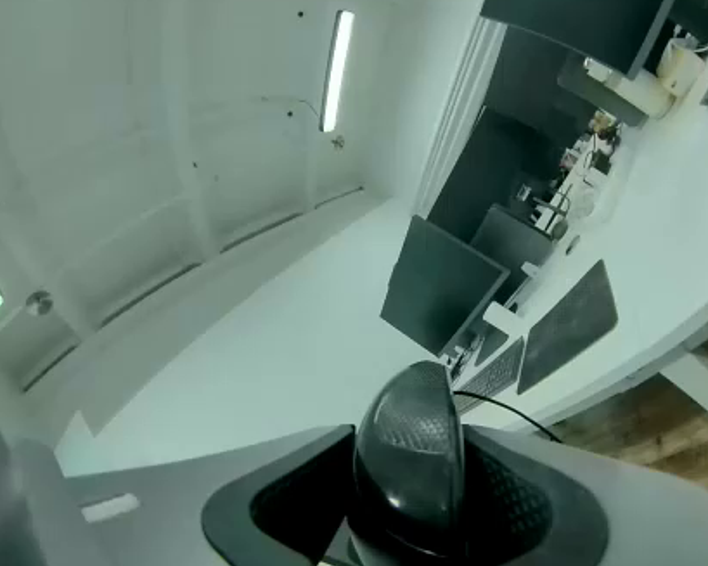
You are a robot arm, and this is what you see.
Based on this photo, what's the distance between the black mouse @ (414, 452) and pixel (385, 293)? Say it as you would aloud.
Two hundred sixty-four centimetres.
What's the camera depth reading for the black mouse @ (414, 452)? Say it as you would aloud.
Eight centimetres.
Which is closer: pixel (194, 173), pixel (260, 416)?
Pixel (260, 416).
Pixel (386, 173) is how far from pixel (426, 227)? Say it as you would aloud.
Three hundred sixty-seven centimetres.
